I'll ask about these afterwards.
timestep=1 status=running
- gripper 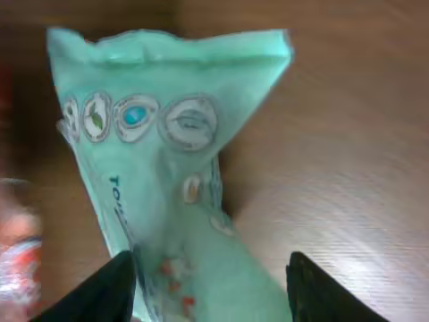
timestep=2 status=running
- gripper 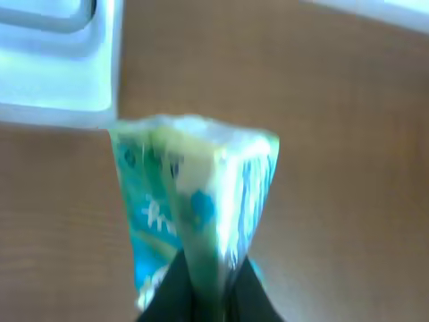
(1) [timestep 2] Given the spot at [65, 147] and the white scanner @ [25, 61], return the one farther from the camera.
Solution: the spot at [65, 147]
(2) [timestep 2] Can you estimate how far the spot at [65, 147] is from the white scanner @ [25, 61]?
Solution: 70 mm
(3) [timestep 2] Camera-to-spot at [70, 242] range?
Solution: 190 mm
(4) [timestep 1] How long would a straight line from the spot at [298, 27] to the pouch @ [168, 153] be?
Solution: 74 mm
